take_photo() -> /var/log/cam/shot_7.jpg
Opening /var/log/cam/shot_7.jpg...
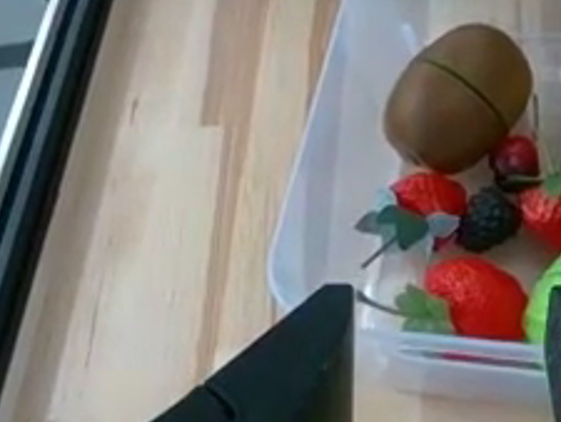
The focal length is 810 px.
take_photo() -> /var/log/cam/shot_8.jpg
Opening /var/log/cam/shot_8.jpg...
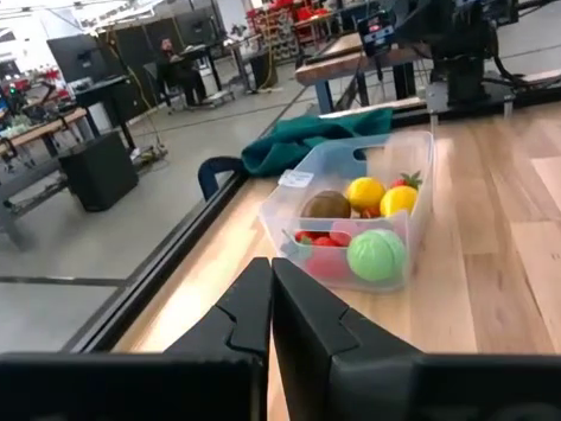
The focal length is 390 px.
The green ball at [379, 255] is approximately 4.8 cm in width.
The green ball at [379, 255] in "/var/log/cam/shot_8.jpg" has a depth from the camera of 31.0 cm.
